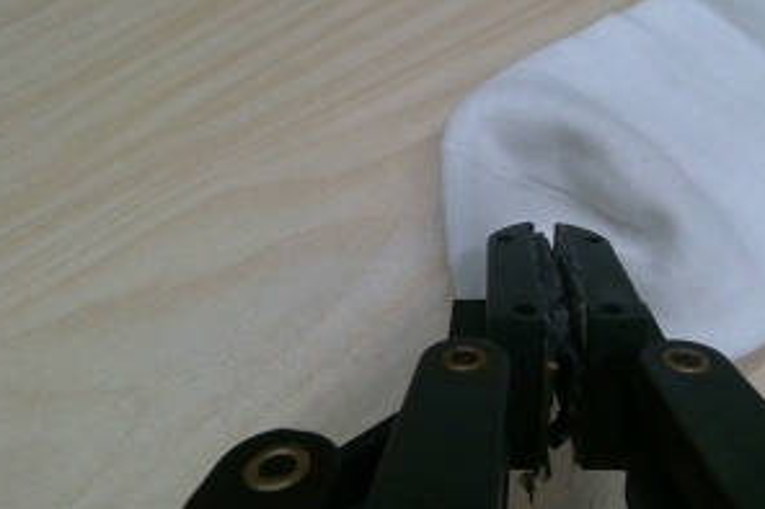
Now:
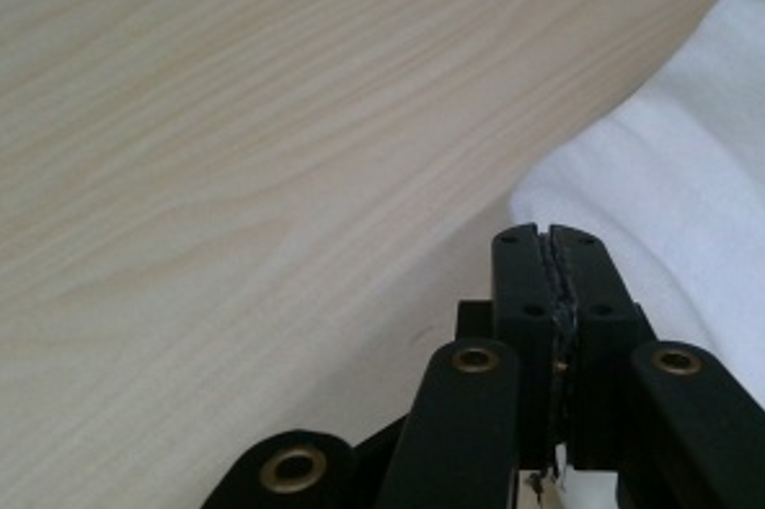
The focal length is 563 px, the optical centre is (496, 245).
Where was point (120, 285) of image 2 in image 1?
[145, 307]
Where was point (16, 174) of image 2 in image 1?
[17, 134]
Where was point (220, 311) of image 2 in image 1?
[291, 357]
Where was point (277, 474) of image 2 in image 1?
on the gripper
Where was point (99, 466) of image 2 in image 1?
out of view
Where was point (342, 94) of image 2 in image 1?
[468, 33]
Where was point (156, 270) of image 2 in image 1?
[198, 285]
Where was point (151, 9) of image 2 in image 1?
out of view
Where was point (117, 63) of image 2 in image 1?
out of view
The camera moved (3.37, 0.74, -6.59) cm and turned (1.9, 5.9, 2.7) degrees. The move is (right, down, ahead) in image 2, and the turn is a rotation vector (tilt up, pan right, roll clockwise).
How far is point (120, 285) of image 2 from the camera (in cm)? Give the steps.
Match in image 1: (145, 307)
Lens distortion: small
Without the rotation = (145, 307) rotated by (-1.9, -5.9, -2.7) degrees = (61, 351)
Shift in y = 351 - 285 = 66 px
Pixels from centre = 351 - 245 = 106 px
Depth = (focal length × move down - pixels from centre × move ahead) / shift = (563 × 0.74 - 106 × (-6.59)) / 66 = (416.62 - (-698.54)) / 66 = 1115.16 / 66 = 16.9 cm
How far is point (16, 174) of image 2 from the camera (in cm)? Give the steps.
Match in image 1: (17, 134)
Lens distortion: small
Without the rotation = (17, 134) rotated by (-1.9, -5.9, -2.7) degrees = (-95, 169)
Shift in x = -95 - 16 = -111 px
Pixels from centre = -95 - 496 = -591 px
Depth = (focal length × move right - pixels from centre × move ahead) / shift = (563 × 3.37 - (-591) × (-6.59)) / (-111) = (1897.31 - 3894.69) / (-111) = -1997.38 / (-111) = 18.0 cm
